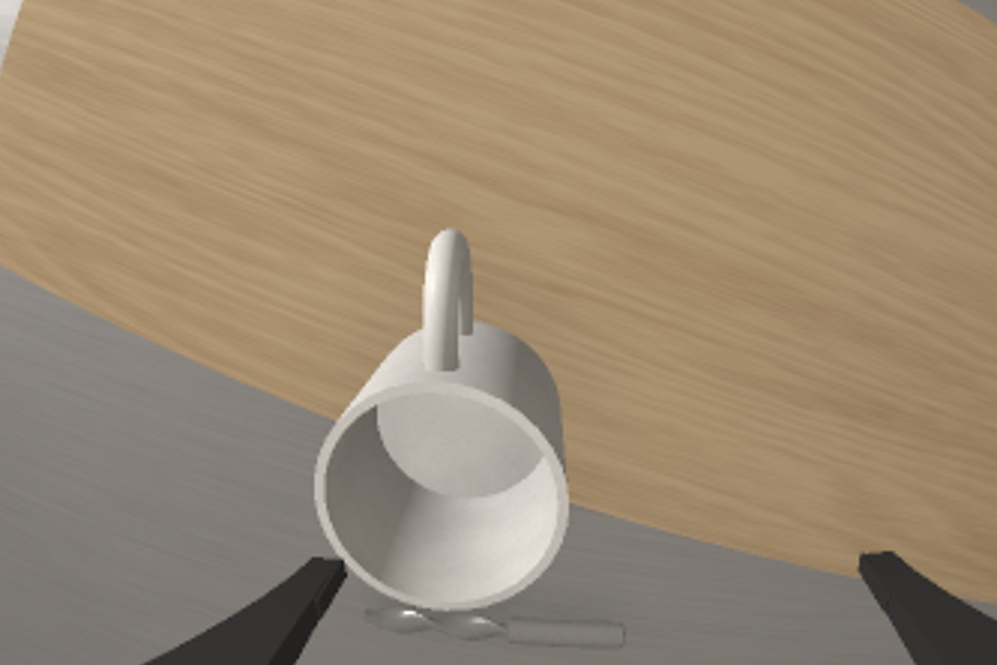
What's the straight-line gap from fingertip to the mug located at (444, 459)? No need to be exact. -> Around 15 cm
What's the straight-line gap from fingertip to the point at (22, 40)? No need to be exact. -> Around 30 cm
